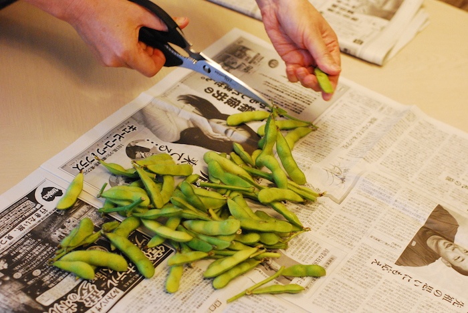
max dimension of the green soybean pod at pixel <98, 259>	55 millimetres
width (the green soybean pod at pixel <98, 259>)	13 millimetres
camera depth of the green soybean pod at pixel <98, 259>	671 millimetres
